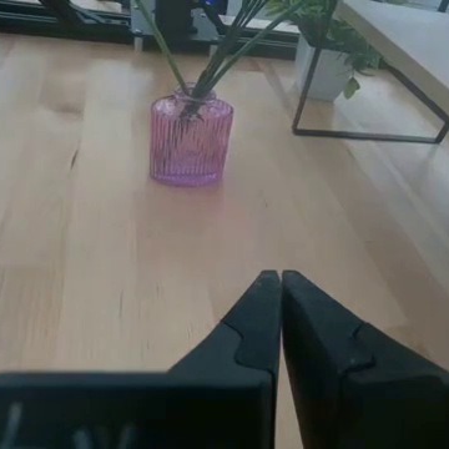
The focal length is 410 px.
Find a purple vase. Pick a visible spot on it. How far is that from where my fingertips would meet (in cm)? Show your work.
Where the fingertips would meet: at (283, 291), depth ≈ 10.9 cm
Purple vase: at (191, 120), depth ≈ 31.1 cm
Ahead = object depth - fingertip depth = 31.1 - 10.9 = 20.2 cm
Right of the fingertips ≈ -5.1 cm
Down from the fingertips ≈ -9.7 cm
Distance = √(ahead² + right² + down²) = √(20.2² + (-5.1)² + (-9.7)²) = 23.0 cm
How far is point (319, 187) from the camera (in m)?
0.394
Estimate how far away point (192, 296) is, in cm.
27.2
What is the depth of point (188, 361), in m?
0.060
